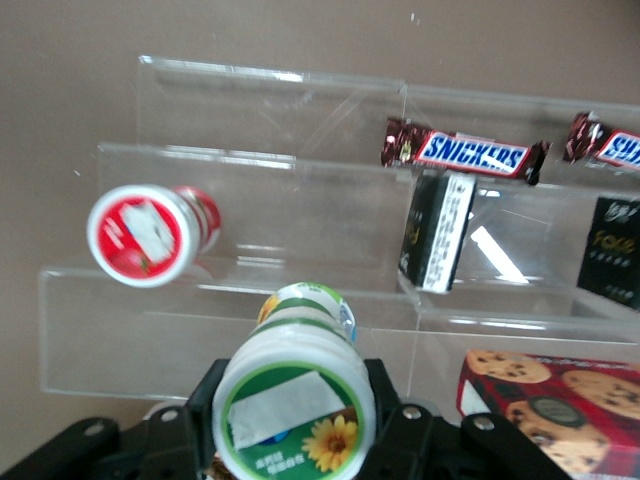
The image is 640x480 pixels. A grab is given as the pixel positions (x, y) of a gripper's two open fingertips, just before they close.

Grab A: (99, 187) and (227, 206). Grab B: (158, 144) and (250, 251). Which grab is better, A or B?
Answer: A

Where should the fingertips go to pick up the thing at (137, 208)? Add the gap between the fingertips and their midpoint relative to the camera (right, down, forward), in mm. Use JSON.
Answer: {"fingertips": [[139, 168], [182, 292]], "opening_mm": 79, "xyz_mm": [-99, -5, 234]}

